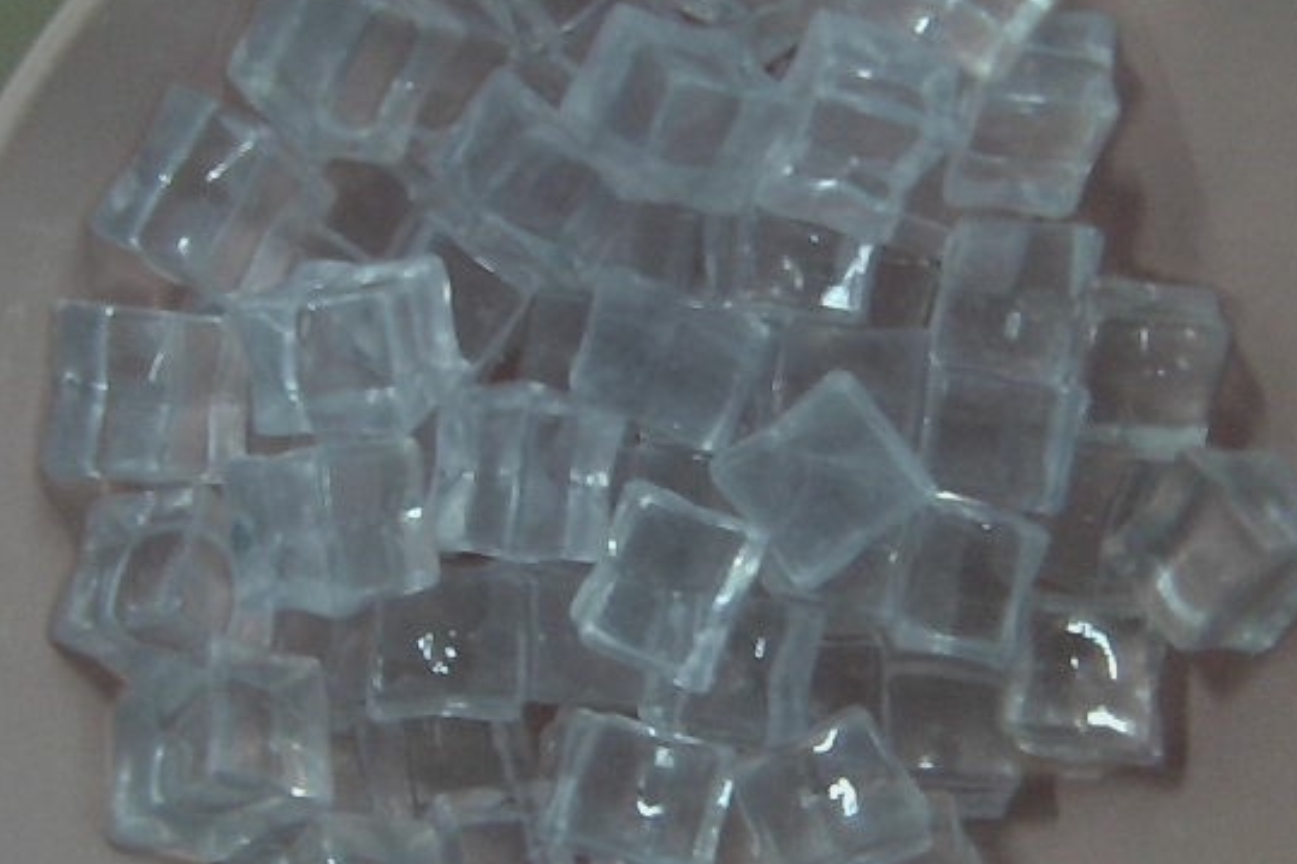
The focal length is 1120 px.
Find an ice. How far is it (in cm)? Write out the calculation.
Pixel: (525, 456)
Edge pixels: (510, 560), (537, 386)
Size in the image = √((537 - 510)² + (560 - 386)²) = 176 px
Real size ≈ 2.5 cm
Depth = focal length × real size / size in the image = 1120 × 2.5 / 176 = 15.9 cm
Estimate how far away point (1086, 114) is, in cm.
15.7
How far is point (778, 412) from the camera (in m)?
0.163
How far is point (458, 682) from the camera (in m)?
0.156
